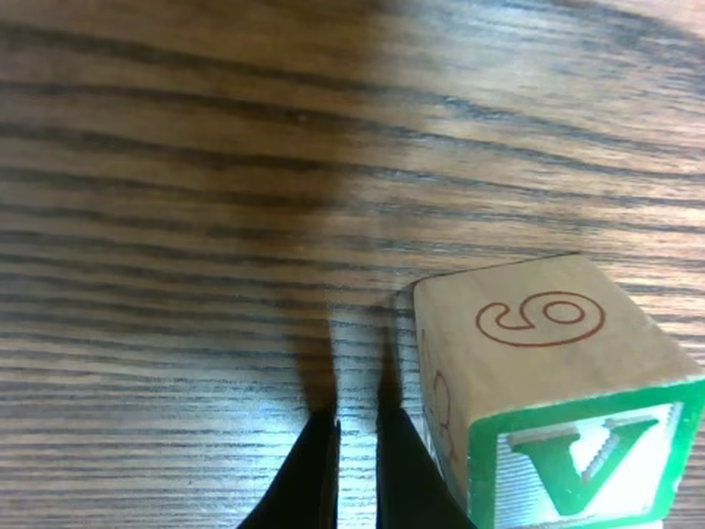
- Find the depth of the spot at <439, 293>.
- Approximately 7.6 cm.
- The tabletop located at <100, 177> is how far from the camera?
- Approximately 6.7 cm.
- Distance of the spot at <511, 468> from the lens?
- Approximately 5.9 cm.
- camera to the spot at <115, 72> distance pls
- Approximately 6.1 cm.
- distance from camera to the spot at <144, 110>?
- Approximately 6.3 cm.
